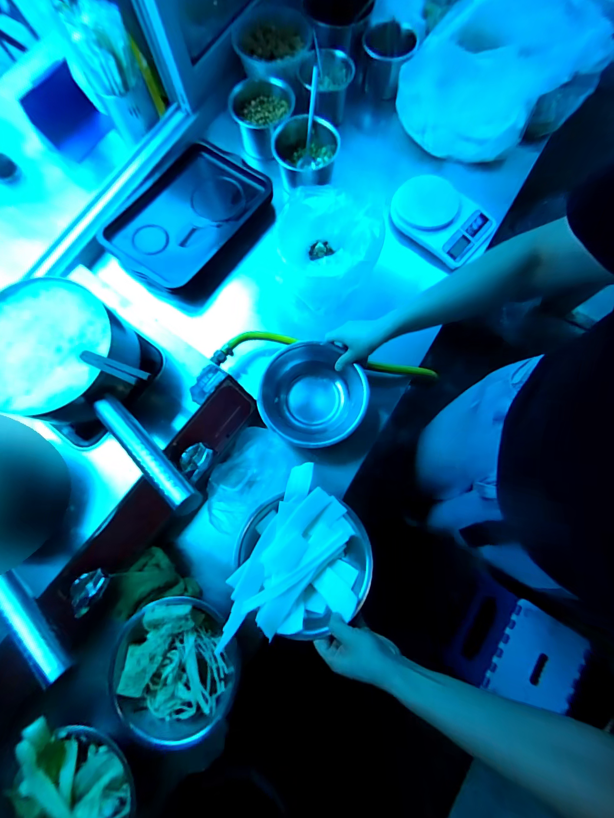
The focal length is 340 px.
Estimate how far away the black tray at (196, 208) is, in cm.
69.2
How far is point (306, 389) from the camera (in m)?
0.578
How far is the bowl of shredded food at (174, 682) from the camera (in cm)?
50.4
